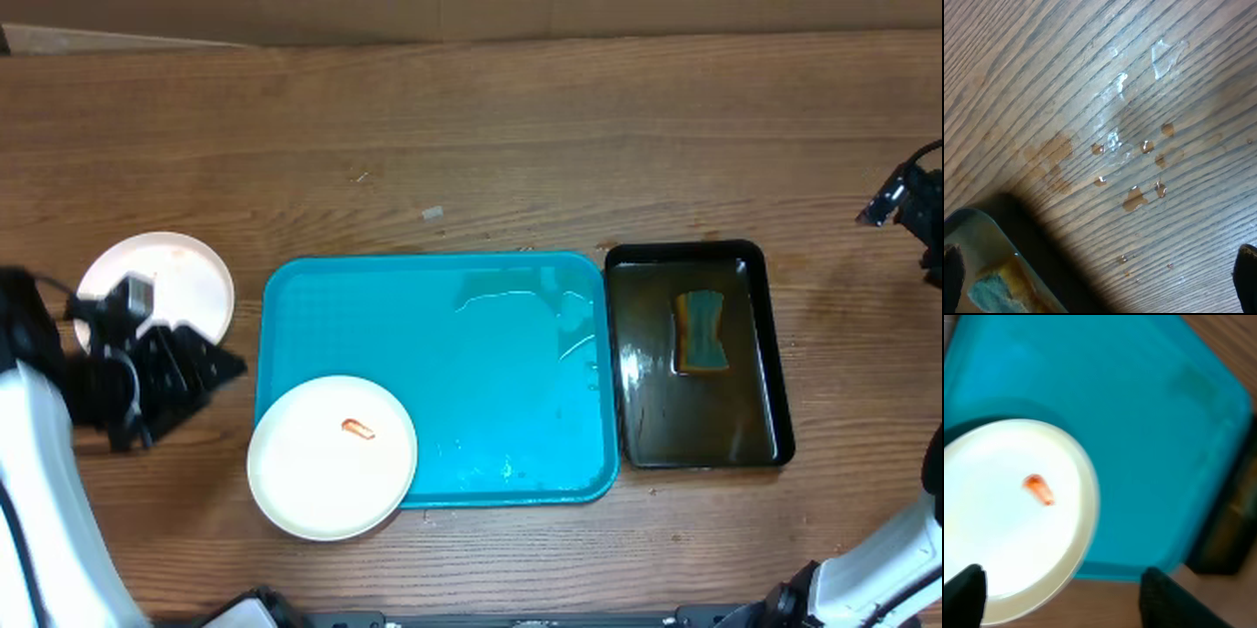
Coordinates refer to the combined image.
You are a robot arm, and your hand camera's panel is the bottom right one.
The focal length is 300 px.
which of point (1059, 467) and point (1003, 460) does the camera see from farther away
point (1059, 467)
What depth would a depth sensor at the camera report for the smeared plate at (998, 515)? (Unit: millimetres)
257
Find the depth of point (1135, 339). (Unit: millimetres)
300
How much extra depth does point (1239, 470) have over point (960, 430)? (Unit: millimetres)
274
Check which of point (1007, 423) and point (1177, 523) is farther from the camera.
point (1177, 523)
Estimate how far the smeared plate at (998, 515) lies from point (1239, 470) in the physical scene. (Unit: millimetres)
392
